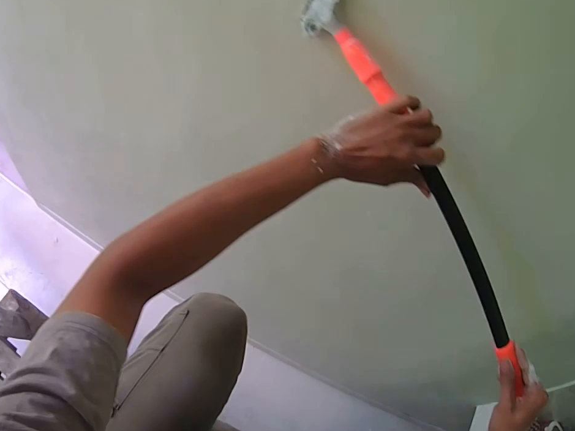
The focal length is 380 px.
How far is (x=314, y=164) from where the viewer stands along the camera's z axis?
1.327 ft

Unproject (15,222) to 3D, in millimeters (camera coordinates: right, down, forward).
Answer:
(-1490, 65, 1694)

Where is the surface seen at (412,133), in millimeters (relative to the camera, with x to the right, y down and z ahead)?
(144, -88, 402)

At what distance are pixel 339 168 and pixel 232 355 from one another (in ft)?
0.894

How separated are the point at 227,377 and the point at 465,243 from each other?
13.62 inches

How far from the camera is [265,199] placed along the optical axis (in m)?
0.389

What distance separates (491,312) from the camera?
1.427 ft

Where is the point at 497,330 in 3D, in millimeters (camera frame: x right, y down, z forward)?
(289, 155, 433)

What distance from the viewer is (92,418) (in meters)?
0.203

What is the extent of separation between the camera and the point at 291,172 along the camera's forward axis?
39.5cm

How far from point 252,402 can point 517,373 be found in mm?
1400

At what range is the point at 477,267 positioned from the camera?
432mm

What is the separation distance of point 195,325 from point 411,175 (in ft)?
1.030

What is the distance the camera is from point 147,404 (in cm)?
39.6

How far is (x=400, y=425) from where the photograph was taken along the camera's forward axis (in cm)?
171.4

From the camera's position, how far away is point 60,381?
0.199 metres
